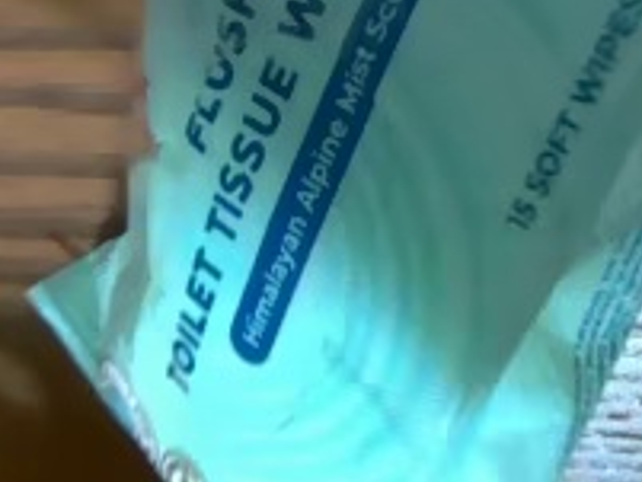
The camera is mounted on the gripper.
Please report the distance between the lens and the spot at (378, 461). ~0.105 m
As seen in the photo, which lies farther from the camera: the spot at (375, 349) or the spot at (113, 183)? The spot at (113, 183)
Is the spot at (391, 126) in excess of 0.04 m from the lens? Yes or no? Yes
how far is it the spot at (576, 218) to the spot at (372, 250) ~0.019 m
